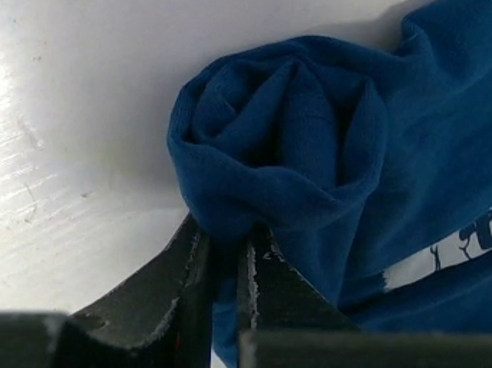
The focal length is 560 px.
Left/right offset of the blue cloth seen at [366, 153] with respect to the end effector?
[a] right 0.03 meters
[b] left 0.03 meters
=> a
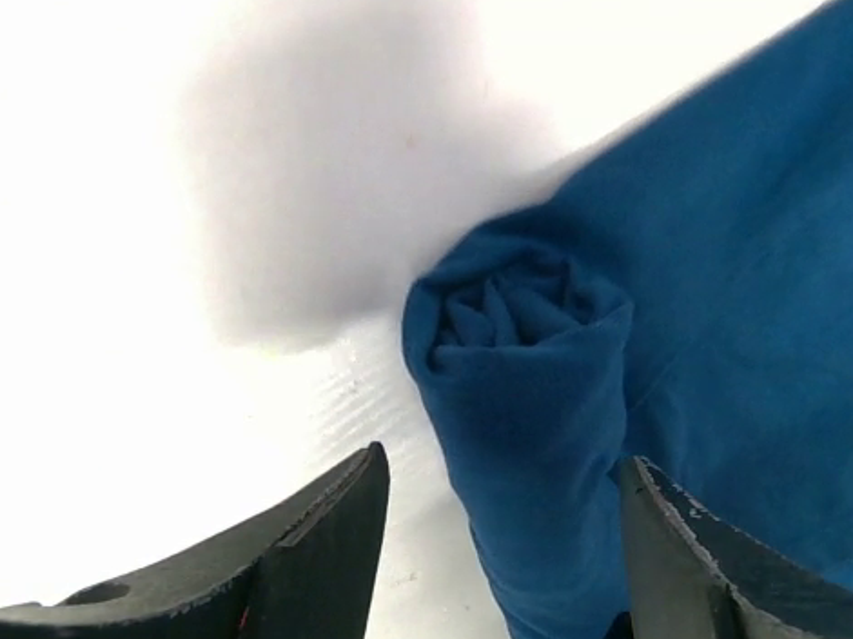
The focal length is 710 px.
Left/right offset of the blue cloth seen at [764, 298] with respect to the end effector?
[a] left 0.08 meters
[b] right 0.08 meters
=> b
